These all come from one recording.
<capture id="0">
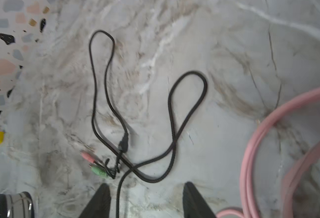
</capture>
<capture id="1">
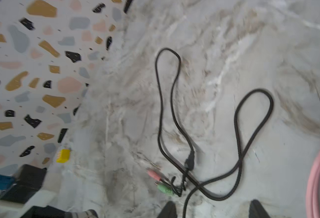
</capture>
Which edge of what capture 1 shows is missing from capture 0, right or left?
left
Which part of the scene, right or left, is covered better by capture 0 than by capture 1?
right
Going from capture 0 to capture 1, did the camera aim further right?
no
